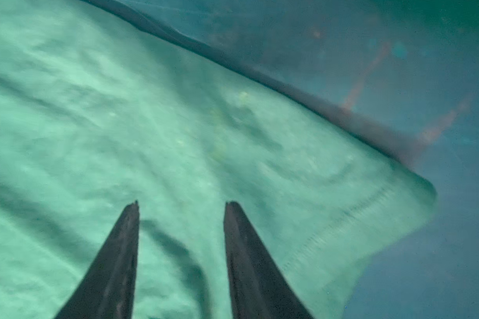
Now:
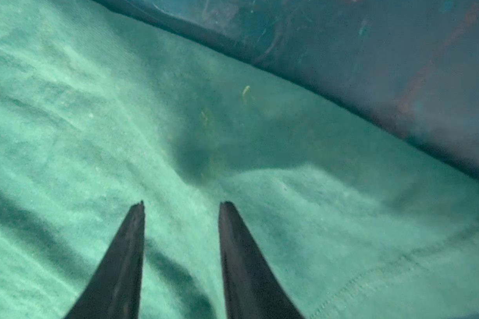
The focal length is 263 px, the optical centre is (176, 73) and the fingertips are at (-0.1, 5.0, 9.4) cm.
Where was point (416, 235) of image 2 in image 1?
[353, 196]
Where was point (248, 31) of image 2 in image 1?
[244, 52]
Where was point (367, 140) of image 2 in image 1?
[323, 131]
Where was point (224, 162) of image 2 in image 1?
[226, 149]
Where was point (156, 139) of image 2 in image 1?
[174, 132]
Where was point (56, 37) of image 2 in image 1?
[93, 48]
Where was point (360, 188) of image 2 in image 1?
[319, 166]
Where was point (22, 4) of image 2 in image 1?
[64, 18]
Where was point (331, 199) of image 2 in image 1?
[299, 175]
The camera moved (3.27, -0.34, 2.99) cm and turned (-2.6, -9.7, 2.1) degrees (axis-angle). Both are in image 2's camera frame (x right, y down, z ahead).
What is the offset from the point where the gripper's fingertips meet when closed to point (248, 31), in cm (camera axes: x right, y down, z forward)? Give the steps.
Match in image 1: (244, 52)
Lens distortion: small
With the camera's turn undone = (244, 52) rotated by (2.6, 9.7, -2.1) degrees = (294, 35)
Parallax in x = 294 - 248 = 46 px
Pixels from centre = 294 - 176 = 118 px
Depth = (focal length * move right - pixels from centre * move ahead) / parallax = (263 * 3.27 - 118 * 2.99) / 46 = (860.01 - 352.82) / 46 = 507.19 / 46 = 11.0 cm
Right of the camera ~ 3.0 cm
Down from the camera ~ -1.6 cm
From the fingertips = (right, down, depth) - fingertips = (3.0, -1.6, 11.0) - (-0.1, 5.0, 9.4) = (3.1, -6.6, 1.6) cm
Between the fingers? no
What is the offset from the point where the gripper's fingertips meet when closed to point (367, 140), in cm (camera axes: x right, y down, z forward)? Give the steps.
Match in image 1: (323, 131)
Lens distortion: small
With the camera's turn undone = (323, 131) rotated by (2.6, 9.7, -2.1) degrees = (389, 118)
Parallax in x = 389 - 367 = 22 px
Pixels from centre = 389 - 176 = 213 px
Depth = (focal length * move right - pixels from centre * move ahead) / parallax = (263 * 3.27 - 213 * 2.99) / 22 = (860.01 - 636.87) / 22 = 223.14 / 22 = 10.1 cm
Right of the camera ~ 7.3 cm
Down from the camera ~ 2.4 cm
From the fingertips = (right, down, depth) - fingertips = (7.3, 2.4, 10.1) - (-0.1, 5.0, 9.4) = (7.4, -2.6, 0.7) cm
Between the fingers? no
